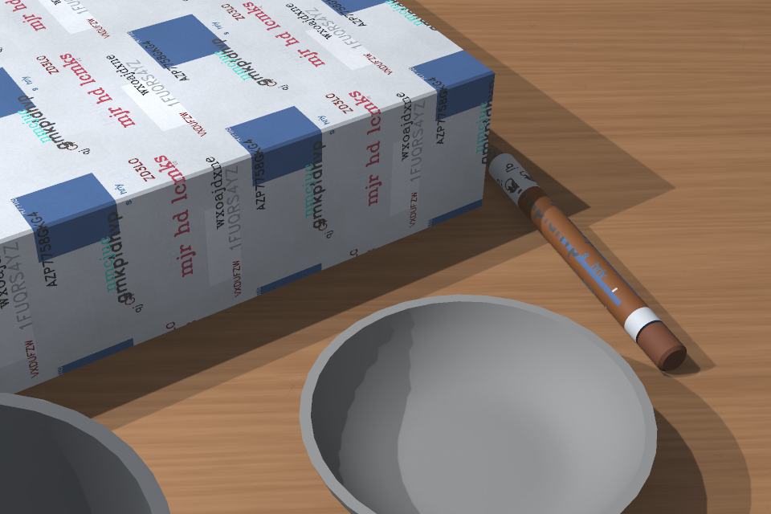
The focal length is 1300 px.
Can you tell how far the pen at (587, 262) is from the camera in centimetres? Answer: 41.3 centimeters or so.
does the bowl at (476, 413) exceed 50 centimeters in distance from the camera
Write 1 for yes and 0 for no. Answer: 0
Guess how far the point at (338, 481) is from the lens. I need it in centimetres. Answer: 33.0 centimeters.
Who's closer to the camera, the point at (344, 161) or the point at (666, 159)? Answer: The point at (344, 161) is the nearer one.
Where along the depth axis is the point at (620, 502), counting from the camera in centimetres? Answer: The depth is 31.9 centimeters.
Camera distance of the point at (21, 163) in centimetres? Answer: The point at (21, 163) sits about 36.7 centimeters away.
